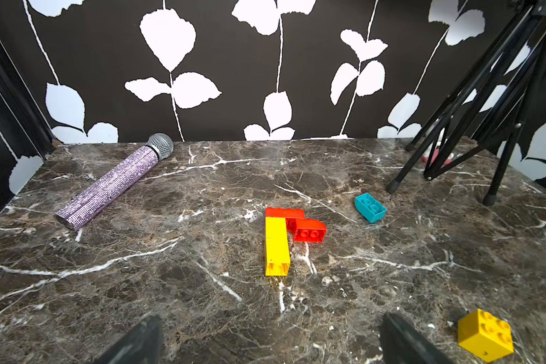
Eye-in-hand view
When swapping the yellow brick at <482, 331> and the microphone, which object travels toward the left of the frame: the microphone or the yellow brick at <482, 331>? The yellow brick.
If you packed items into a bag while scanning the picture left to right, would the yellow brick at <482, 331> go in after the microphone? Yes.
